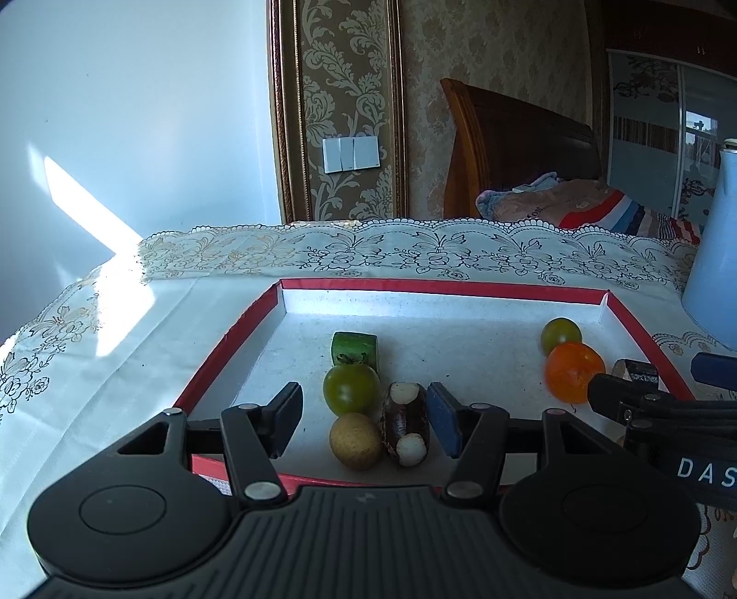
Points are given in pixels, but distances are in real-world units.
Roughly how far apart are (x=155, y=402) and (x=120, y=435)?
39 mm

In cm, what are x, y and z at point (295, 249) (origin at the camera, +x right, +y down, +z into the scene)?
(-9.5, -7.9, 46.8)

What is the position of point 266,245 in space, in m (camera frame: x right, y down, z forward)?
(-0.145, -0.091, 0.496)

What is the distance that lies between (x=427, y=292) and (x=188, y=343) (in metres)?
0.215

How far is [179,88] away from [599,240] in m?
0.886

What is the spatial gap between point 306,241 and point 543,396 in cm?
38.8

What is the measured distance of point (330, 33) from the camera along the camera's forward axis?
25.83 inches

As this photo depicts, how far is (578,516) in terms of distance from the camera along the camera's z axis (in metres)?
0.045

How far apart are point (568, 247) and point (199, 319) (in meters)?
0.502

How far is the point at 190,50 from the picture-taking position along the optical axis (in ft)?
1.758

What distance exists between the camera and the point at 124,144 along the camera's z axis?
0.556 metres

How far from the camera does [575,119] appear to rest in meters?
1.744

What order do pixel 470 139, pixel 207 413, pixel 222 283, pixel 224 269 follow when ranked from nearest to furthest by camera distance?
1. pixel 207 413
2. pixel 222 283
3. pixel 224 269
4. pixel 470 139

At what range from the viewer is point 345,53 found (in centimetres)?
70.5

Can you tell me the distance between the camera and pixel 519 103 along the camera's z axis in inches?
48.35

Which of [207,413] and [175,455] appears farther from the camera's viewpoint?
[207,413]

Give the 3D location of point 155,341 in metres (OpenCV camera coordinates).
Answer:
(-0.197, 0.033, 0.281)

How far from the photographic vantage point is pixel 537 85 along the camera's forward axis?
134.6cm

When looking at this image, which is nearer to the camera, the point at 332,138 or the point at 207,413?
the point at 207,413

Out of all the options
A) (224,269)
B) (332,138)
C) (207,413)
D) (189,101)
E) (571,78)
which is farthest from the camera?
(571,78)

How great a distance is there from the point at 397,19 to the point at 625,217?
1317 mm

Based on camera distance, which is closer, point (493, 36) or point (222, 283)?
point (222, 283)

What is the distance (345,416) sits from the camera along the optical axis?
176 millimetres
